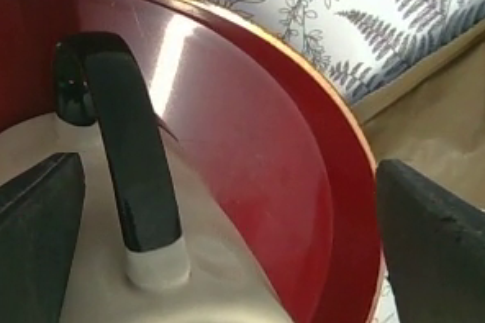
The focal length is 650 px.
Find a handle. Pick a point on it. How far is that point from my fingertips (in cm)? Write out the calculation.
Where the fingertips would meet: at (227, 170), depth ≈ 14.9 cm
Handle: at (102, 87), depth ≈ 13.9 cm
Forward = object depth - fingertip depth = 13.9 - 14.9 = -1.0 cm
Right of the fingertips ≈ -2.7 cm
Down from the fingertips ≈ -1.9 cm
Distance = √(forward² + right² + down²) = √((-1.0)² + (-2.7)² + (-1.9)²) = 3.4 cm
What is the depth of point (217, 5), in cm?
17.5
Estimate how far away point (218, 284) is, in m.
0.142
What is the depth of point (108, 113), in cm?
13.6
